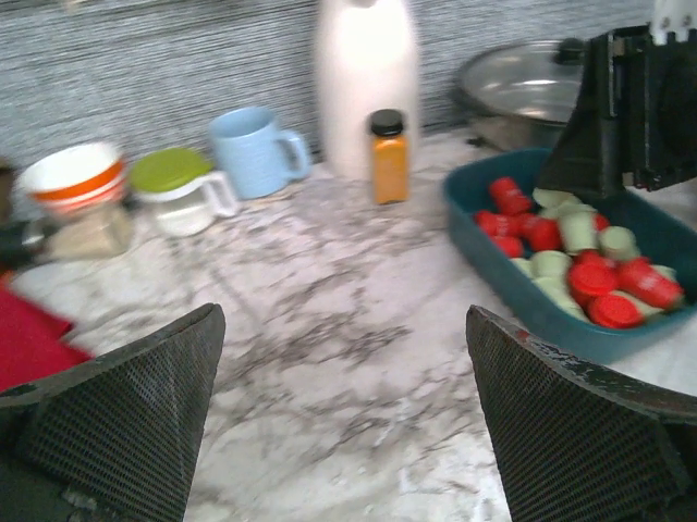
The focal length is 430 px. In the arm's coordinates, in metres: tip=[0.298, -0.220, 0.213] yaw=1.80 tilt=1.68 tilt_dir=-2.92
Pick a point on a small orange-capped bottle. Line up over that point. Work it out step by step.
Small orange-capped bottle: pixel (388, 158)
Going straight down, the gripper lands at: (361, 505)
Error right in the picture ≈ 0.041 m
Error up in the picture ≈ 0.335 m
Picture right, in the arm's axes = (cos(yaw), sin(yaw)) = (cos(1.80), sin(1.80)) = (-0.227, 0.974)
Picture up, in the arm's axes = (-sin(yaw), cos(yaw)) = (-0.974, -0.227)
Move = error right × picture right + error up × picture up = 0.041 × (-0.227, 0.974) + 0.335 × (-0.974, -0.227) = (-0.336, -0.036) m
Goal = tip + move = (0.298, -0.220) + (-0.336, -0.036) = (-0.038, -0.256) m
Distance to move = √((-0.336)² + (-0.036)²) = 0.338 m
Lined up before moving (within 0.02 m)? 0.338 ≥ 0.02, so no
